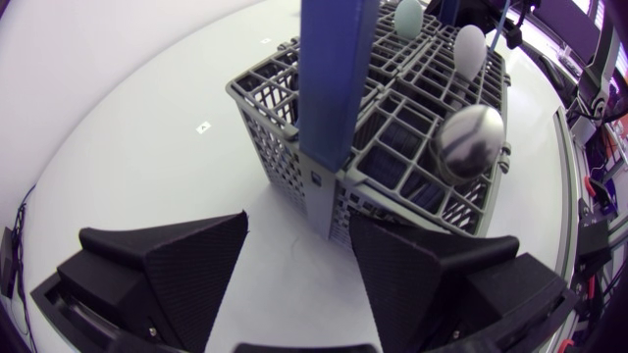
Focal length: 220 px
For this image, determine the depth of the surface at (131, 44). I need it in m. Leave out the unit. 0.367
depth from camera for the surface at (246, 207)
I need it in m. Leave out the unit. 0.204
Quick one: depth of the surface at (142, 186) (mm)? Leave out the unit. 222
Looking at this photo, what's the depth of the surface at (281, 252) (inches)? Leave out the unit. 7.0
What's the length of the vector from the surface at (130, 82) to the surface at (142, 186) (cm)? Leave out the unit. 33.4
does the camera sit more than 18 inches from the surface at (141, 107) no
